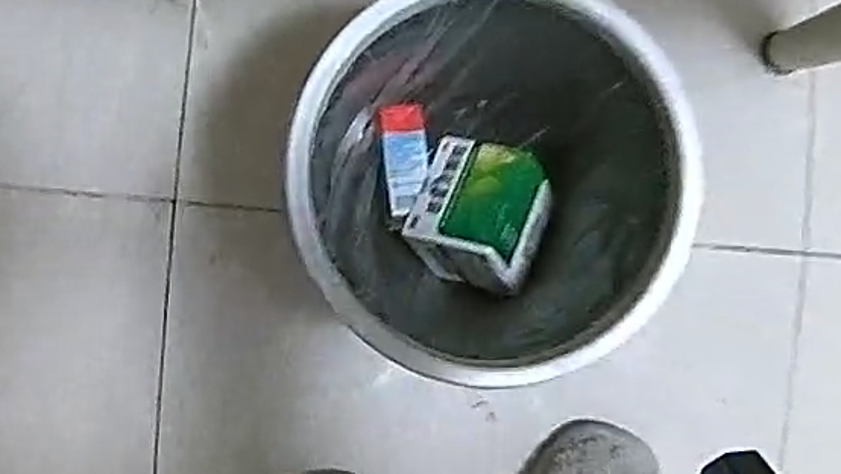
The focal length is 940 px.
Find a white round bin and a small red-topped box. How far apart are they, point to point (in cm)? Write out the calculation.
White round bin: at (671, 205), depth: about 50.9 cm
Small red-topped box: at (404, 155), depth: about 66.7 cm
Difference across the image: about 14.5 cm
Depth difference = 66.7 - 50.9 = 15.8 cm
Total distance = sqrt(difference across the image^2 + depth difference^2) = sqrt(14.5^2 + 15.8^2) = 21.4 cm
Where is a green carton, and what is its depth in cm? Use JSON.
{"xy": [488, 205], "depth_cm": 63.8}
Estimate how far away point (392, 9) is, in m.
0.520
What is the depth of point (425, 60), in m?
0.619
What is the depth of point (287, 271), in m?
0.756
